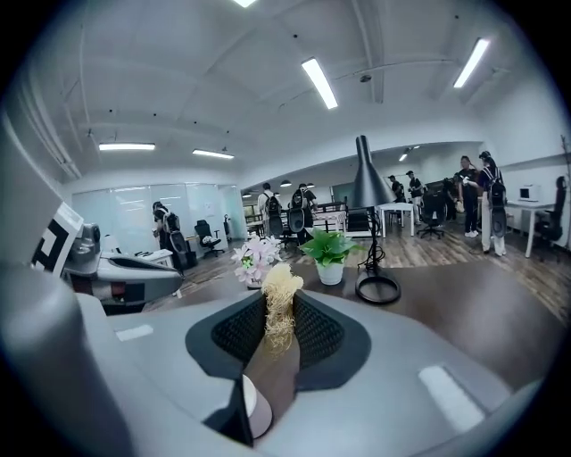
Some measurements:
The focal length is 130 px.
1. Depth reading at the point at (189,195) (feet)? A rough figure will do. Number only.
12
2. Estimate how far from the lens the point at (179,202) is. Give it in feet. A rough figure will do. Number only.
11
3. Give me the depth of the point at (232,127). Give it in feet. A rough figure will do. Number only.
11
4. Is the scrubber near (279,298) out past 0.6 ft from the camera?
nope
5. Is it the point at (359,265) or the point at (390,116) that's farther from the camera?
point at (390,116)
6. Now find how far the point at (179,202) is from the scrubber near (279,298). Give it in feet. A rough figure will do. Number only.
15
